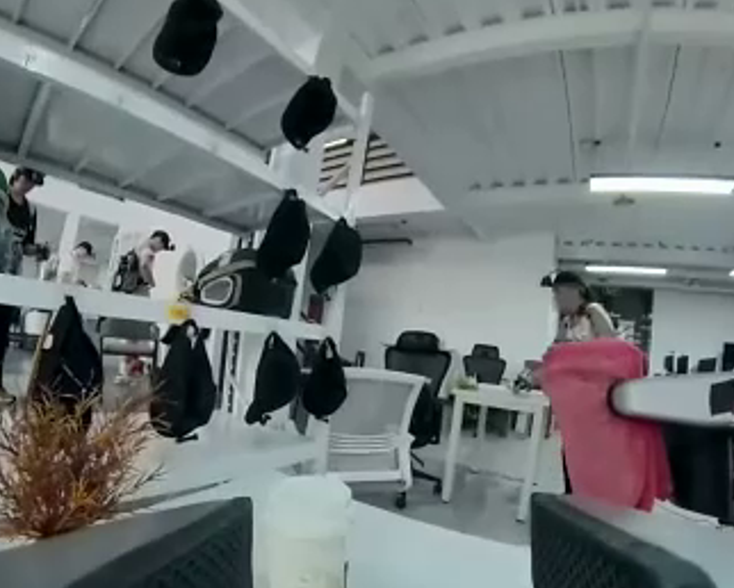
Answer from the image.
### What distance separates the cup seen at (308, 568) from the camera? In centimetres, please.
About 23.6 centimetres.

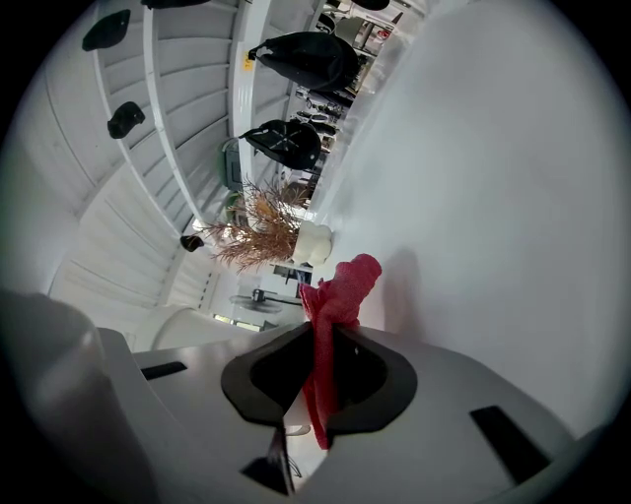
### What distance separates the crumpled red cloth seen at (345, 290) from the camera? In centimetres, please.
About 10.5 centimetres.

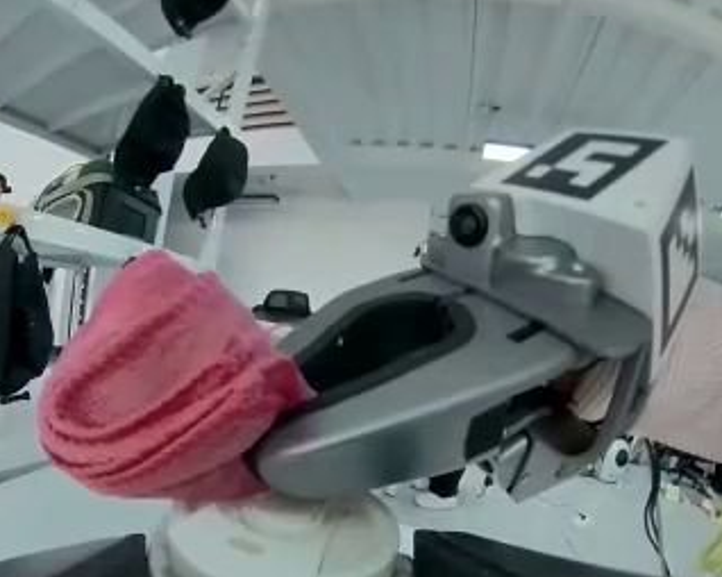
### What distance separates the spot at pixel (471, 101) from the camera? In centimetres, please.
About 275.1 centimetres.

